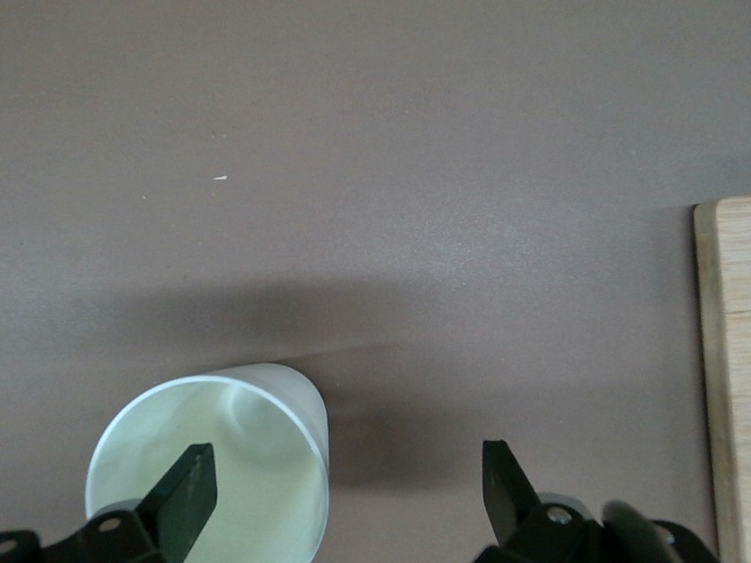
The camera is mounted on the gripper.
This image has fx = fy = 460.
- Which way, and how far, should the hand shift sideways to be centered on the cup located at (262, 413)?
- Probably 45 mm to the left.
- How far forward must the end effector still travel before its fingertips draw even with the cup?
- 56 mm or so.
